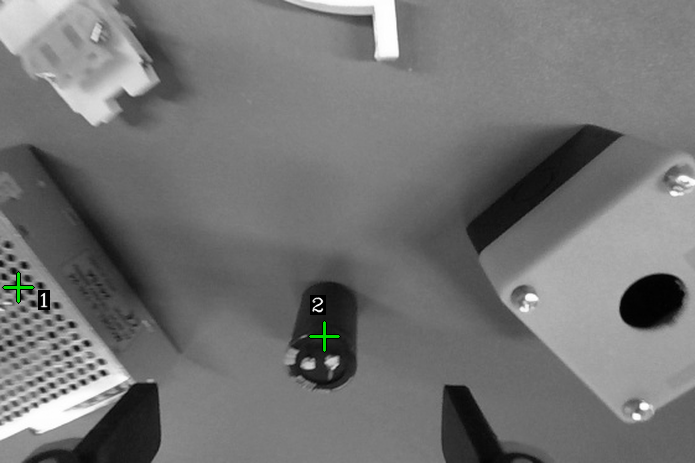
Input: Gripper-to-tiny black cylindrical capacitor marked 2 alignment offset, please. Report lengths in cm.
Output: 0.8 centimetres right, 1.8 centimetres up
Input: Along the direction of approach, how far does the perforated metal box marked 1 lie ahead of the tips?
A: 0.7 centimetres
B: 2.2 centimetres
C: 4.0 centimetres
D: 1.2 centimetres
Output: C
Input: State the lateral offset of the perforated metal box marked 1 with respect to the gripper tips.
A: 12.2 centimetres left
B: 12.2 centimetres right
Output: A
